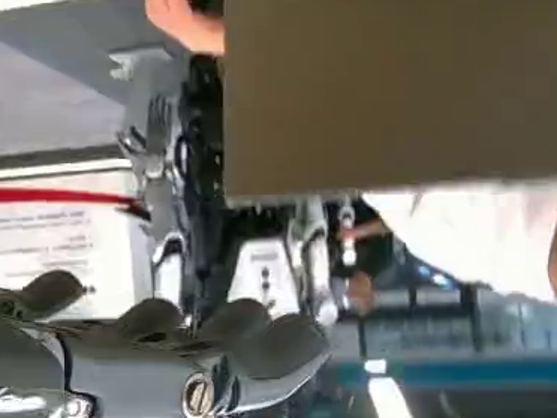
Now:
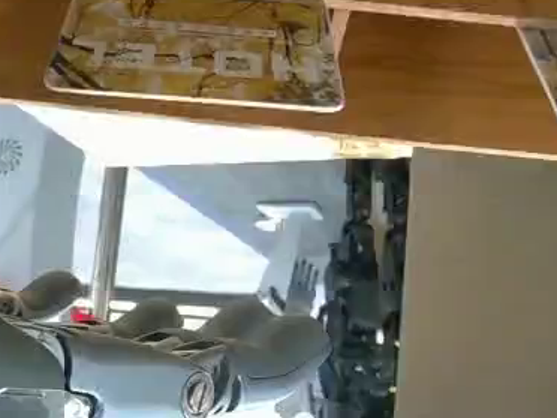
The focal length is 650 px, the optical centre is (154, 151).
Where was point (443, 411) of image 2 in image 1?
[254, 136]
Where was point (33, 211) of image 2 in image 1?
out of view
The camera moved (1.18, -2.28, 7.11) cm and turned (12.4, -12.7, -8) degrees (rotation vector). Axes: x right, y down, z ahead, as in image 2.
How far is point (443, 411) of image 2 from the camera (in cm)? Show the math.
Match in image 1: (254, 136)
Lens distortion: small
Without the rotation = (254, 136) rotated by (-12.4, 12.7, 8) degrees = (404, 308)
Disparity in y = 308 - 411 = -103 px
Pixels from centre = 308 - 151 = 157 px
Depth = (focal length × move down - pixels from centre × move ahead) / disparity = (650 × (-2.28) - 157 × 7.11) / (-103) = (-1482 - 1116.27) / (-103) = -2598.27 / (-103) = 25.2 cm
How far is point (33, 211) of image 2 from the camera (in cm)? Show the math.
Match in image 1: out of view, so can't triangulate
Estimated depth ≈ 145.8 cm
